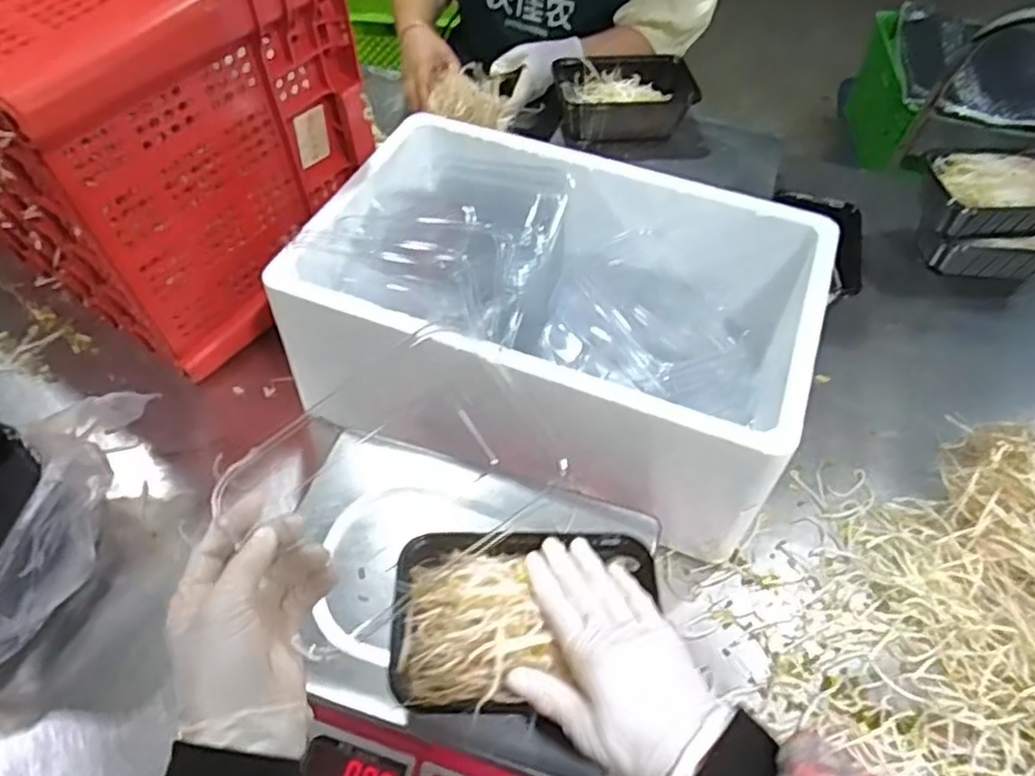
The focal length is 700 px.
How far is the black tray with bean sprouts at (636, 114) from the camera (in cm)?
94.2
